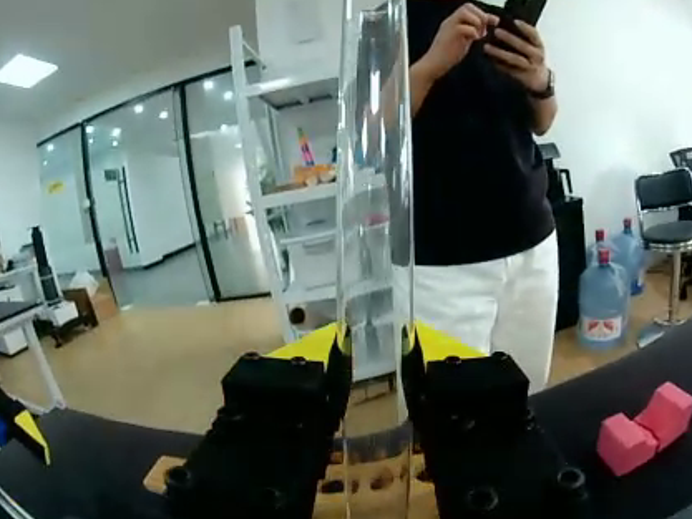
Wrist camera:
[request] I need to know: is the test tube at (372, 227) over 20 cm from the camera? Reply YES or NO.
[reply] NO
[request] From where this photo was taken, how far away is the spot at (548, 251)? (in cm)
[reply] 67.3 cm
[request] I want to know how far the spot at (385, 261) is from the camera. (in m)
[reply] 0.097 m
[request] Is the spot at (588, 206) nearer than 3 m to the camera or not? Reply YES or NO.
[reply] YES
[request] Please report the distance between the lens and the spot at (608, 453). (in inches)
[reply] 7.5 in
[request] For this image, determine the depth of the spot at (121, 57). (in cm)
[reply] 252.8 cm
